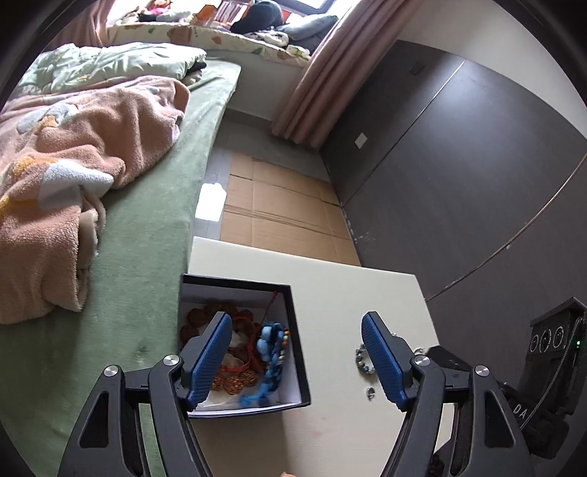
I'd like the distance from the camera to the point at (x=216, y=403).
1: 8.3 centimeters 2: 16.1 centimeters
2
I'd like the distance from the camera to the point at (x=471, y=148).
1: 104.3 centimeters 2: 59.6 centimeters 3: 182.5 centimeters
2
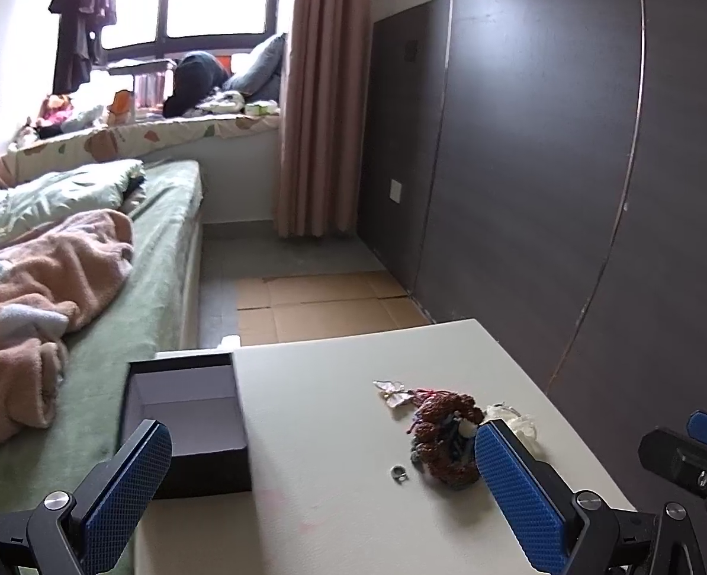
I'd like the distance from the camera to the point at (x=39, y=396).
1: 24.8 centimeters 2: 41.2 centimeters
1
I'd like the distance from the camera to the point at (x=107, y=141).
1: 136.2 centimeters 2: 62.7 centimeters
1
